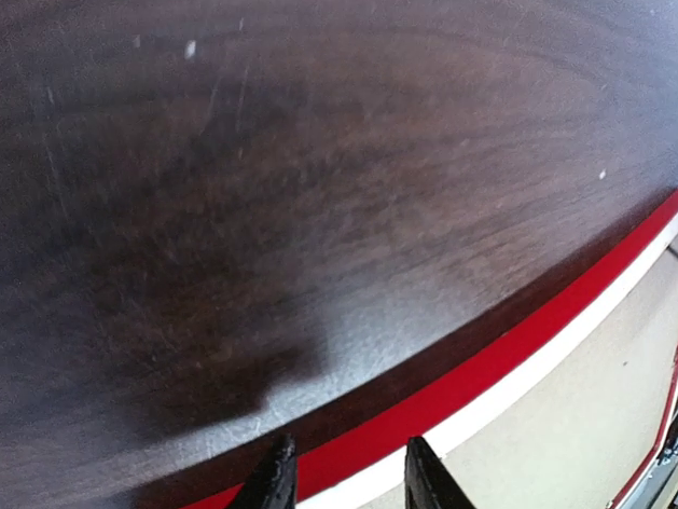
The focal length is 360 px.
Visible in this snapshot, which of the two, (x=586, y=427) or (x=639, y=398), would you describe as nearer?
(x=586, y=427)

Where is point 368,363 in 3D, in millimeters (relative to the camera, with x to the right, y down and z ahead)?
(10, 36, 116)

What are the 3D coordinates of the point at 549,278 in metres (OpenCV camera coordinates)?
(0.097, 0.011, 0.148)

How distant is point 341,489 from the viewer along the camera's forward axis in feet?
0.320

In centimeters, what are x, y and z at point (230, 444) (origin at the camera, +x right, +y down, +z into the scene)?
(-3.5, 6.0, 10.1)

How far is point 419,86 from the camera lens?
11.0 cm

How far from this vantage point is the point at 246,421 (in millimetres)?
102

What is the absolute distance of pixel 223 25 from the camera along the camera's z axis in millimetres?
85

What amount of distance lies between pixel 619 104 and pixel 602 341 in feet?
0.472

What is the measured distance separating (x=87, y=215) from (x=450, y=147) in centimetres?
11.3

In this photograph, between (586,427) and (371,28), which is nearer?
(371,28)

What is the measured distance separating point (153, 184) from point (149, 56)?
0.036 metres

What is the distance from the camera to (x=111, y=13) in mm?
72

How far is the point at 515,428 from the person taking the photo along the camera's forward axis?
0.460ft

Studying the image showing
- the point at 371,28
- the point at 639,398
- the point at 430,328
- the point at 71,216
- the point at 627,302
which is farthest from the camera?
the point at 639,398

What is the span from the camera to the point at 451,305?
126 mm

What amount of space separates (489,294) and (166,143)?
0.123 metres

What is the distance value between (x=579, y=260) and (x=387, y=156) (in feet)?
0.403

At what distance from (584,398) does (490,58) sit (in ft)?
0.607

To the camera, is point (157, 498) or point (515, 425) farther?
point (515, 425)

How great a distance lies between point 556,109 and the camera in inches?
5.45

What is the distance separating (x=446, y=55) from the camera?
113 mm

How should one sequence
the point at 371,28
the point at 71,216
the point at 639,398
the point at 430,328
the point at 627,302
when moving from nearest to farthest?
the point at 71,216 < the point at 371,28 < the point at 430,328 < the point at 627,302 < the point at 639,398
